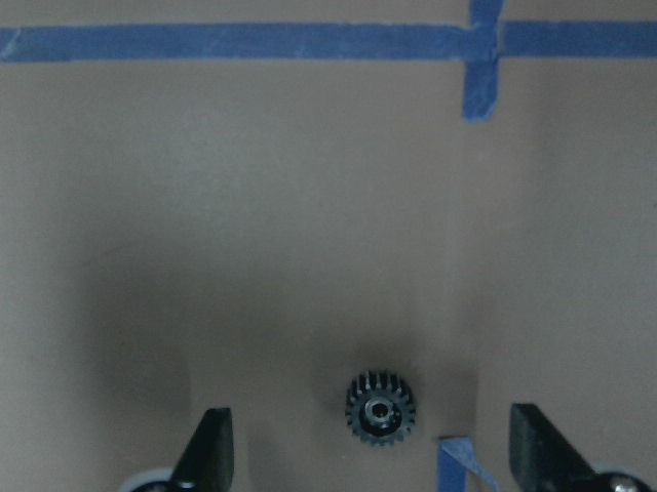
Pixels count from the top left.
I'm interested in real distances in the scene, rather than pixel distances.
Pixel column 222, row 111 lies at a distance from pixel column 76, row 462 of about 132 millimeters.
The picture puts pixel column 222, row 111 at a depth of 142 millimeters.
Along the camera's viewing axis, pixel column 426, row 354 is 154 millimeters out.
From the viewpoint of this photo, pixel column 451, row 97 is 139 millimeters away.
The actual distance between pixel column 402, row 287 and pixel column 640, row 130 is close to 83 millimeters.
